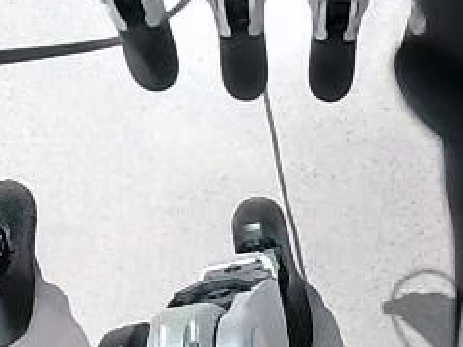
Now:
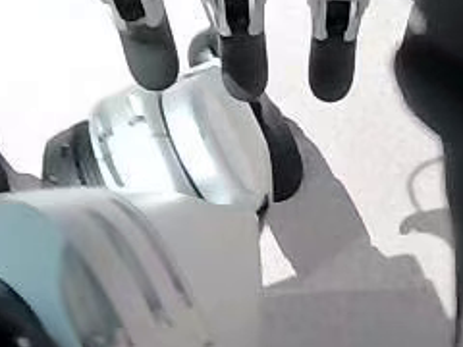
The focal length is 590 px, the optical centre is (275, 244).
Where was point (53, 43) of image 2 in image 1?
[114, 173]
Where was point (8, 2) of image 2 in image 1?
[85, 130]
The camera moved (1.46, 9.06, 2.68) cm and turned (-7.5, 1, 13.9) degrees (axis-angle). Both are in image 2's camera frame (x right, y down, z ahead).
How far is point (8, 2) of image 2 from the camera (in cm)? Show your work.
Match in image 1: (85, 130)
Lens distortion: too large to triangulate
Estimated depth ~ 61.8 cm
